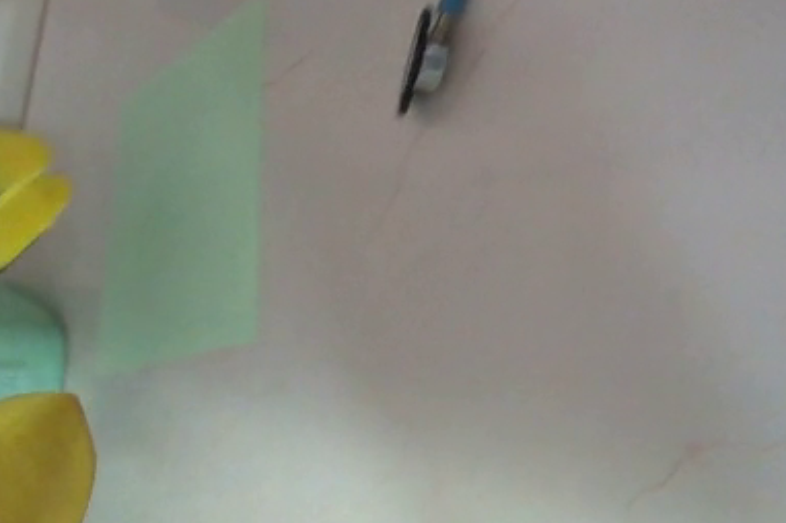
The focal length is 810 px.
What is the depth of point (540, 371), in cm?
27.0
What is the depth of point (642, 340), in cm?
24.5
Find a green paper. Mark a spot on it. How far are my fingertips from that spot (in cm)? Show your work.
Where the fingertips would meet: at (491, 435), depth ≈ 9.4 cm
Green paper: at (184, 233), depth ≈ 47.6 cm
Forward = object depth - fingertip depth = 47.6 - 9.4 = 38.2 cm
Right of the fingertips ≈ -17.6 cm
Down from the fingertips ≈ 1.8 cm
Distance = √(forward² + right² + down²) = √(38.2² + (-17.6)² + 1.8²) = 42.1 cm
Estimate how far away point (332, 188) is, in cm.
37.6
